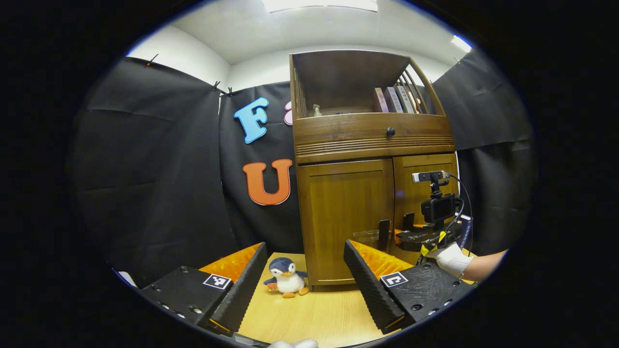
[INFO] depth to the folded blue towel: not in this picture
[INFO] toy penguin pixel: (286, 277)
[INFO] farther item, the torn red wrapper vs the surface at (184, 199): not in the image
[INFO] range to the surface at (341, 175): 398 mm
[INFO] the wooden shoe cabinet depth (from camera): 387 mm
